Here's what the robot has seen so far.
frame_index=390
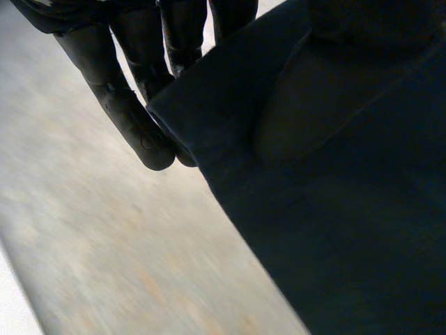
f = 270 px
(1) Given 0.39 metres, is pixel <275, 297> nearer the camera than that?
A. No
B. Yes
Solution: A
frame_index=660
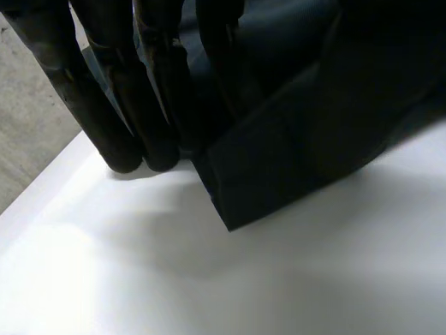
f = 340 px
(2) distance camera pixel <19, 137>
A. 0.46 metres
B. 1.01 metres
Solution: A
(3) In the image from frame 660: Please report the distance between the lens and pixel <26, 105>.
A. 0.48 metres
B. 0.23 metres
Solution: A
